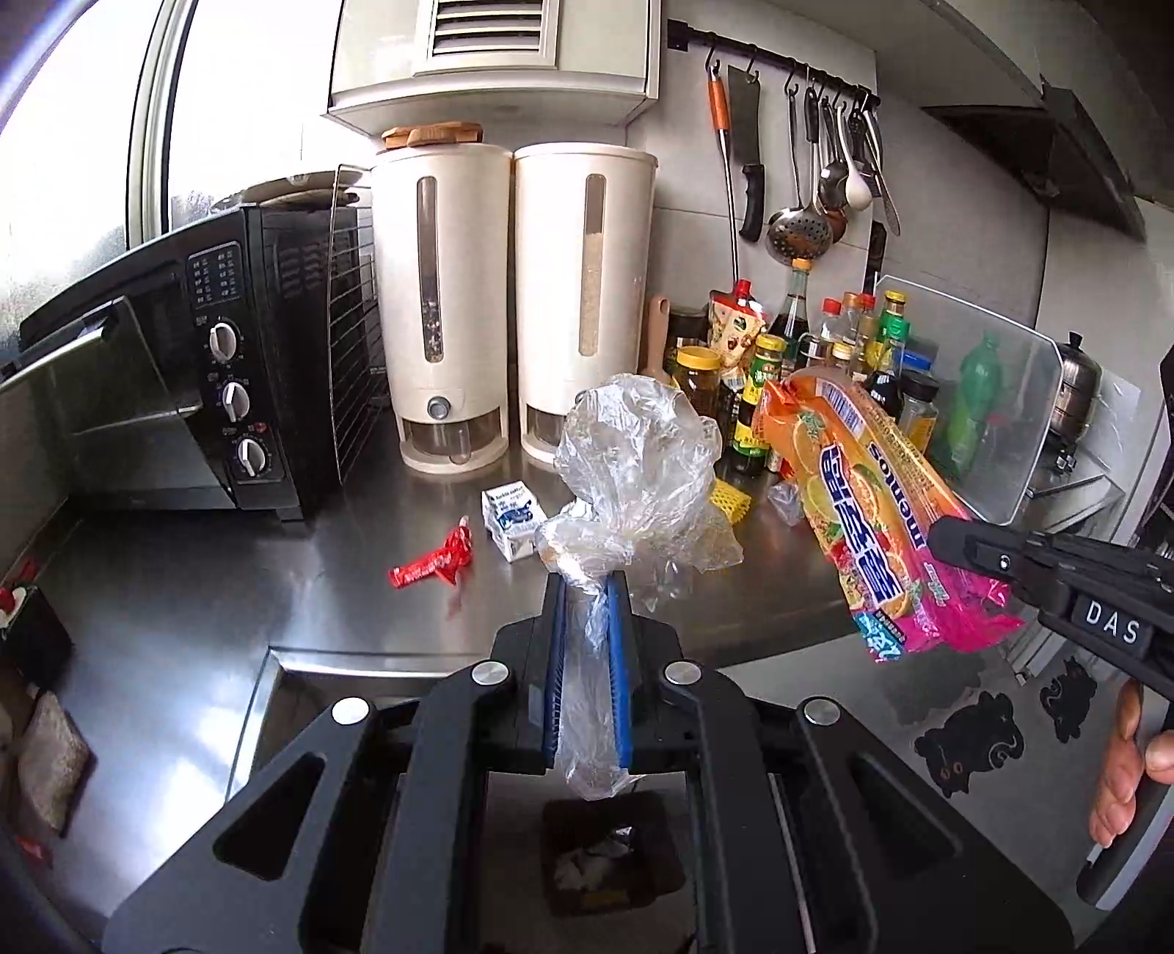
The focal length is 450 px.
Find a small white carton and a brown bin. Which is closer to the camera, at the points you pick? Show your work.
Small white carton: pixel (509, 517), depth ~ 44.4 cm
Brown bin: pixel (613, 859), depth ~ 60.2 cm
Compare the depths: 44.4 < 60.2
Closer: small white carton
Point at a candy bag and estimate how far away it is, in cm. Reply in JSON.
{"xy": [880, 514], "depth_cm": 16.5}
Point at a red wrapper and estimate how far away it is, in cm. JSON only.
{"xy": [434, 565], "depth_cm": 40.1}
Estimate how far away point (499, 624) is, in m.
0.36
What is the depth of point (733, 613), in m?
0.38
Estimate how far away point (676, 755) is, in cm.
6.1
